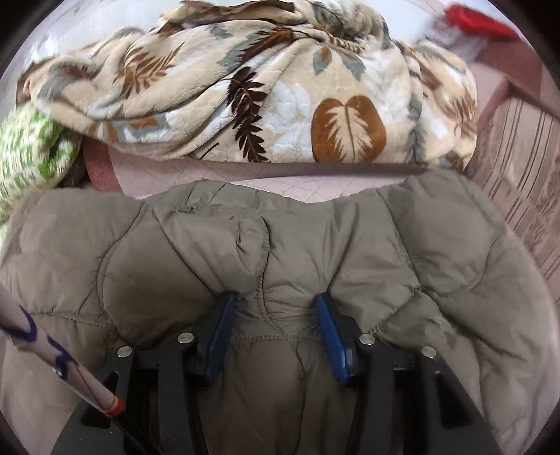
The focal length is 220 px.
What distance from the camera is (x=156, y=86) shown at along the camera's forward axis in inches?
8.25

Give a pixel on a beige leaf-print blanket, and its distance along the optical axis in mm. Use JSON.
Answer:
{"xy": [263, 88], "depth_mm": 234}

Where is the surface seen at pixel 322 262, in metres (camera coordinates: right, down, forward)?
(0.028, 0.013, 0.129)

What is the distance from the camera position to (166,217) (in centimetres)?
13.3

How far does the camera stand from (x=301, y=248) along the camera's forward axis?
133 millimetres

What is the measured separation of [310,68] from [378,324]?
0.33 metres

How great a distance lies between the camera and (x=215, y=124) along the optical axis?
0.25 m

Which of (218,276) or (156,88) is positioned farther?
(156,88)

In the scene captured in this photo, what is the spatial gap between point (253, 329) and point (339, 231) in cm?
8.2

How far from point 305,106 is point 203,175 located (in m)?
0.18

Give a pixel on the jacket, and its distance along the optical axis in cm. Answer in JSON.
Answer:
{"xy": [280, 252], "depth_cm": 13.1}

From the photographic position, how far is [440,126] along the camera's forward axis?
10.79 inches

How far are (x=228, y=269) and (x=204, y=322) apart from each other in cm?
4.2

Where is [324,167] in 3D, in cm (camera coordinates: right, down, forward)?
(7.5, -11.6, 31.8)

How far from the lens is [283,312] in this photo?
124mm

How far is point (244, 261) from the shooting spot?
0.13m

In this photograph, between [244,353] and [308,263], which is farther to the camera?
[308,263]

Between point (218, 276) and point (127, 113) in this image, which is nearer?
point (218, 276)

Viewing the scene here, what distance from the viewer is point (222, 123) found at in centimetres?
24.7
